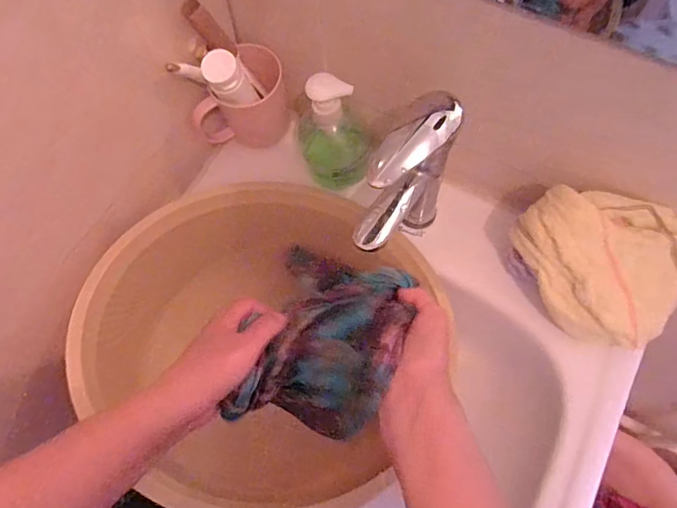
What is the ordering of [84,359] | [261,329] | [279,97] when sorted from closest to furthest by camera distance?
[261,329]
[84,359]
[279,97]

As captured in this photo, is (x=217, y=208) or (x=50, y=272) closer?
(x=50, y=272)

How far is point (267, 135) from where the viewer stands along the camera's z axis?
63.0 cm

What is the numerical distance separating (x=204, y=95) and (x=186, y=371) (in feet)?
1.156

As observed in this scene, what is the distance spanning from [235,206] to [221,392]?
28.7 cm

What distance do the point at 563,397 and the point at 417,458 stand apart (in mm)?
269

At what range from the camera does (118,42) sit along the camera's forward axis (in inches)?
16.94

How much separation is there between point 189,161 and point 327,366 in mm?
348

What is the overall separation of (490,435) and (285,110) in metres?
0.503

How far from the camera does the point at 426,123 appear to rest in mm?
413

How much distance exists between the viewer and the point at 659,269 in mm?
459

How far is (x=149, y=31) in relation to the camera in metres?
0.453

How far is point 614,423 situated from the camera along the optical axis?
1.599 feet

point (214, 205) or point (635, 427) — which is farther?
point (635, 427)

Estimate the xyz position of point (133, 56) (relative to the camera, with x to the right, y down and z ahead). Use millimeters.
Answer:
(-198, -190, 453)

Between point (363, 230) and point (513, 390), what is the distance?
308 millimetres

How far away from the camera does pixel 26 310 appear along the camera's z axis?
1.537 feet

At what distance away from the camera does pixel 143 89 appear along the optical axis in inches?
18.99

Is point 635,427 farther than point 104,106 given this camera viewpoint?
Yes

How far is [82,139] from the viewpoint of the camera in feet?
1.456

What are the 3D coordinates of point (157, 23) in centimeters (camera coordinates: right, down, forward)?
(-17.5, -22.3, 45.6)

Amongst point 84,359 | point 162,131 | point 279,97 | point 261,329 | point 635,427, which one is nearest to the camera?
point 261,329

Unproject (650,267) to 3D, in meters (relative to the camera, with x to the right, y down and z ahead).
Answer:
(0.306, 0.014, 0.460)
